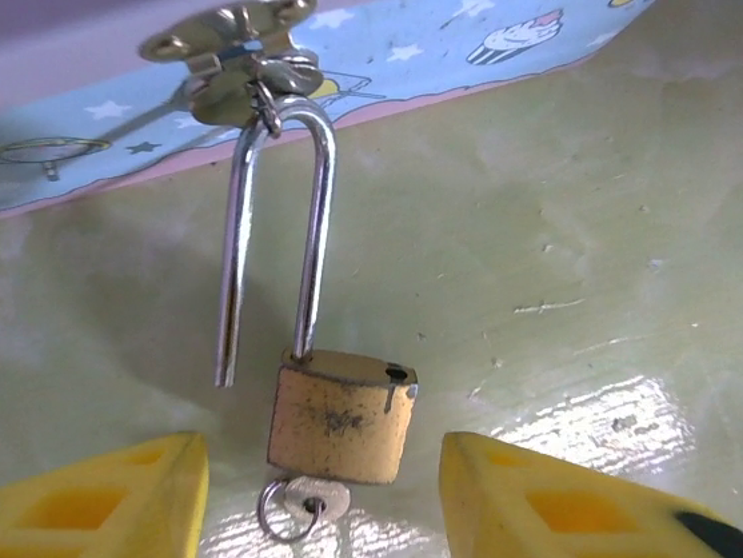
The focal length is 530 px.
the padlock how wide 2.9 centimeters or so.
From the camera, how far is the key? It's 12.6 centimeters away.
